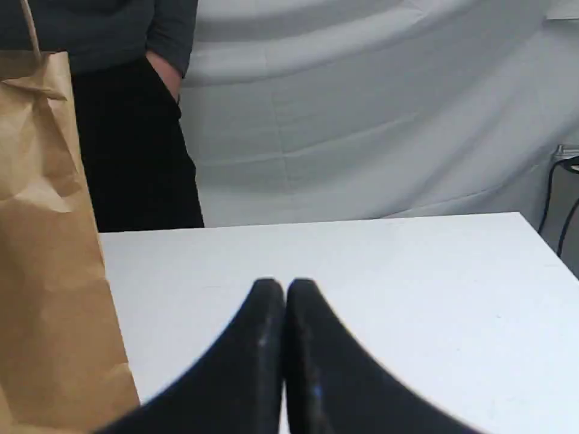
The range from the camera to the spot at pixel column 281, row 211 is 52.2 inches.
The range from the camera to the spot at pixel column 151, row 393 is 17.7 inches.
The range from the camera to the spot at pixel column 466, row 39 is 44.3 inches.
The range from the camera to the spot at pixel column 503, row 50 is 45.2 inches.
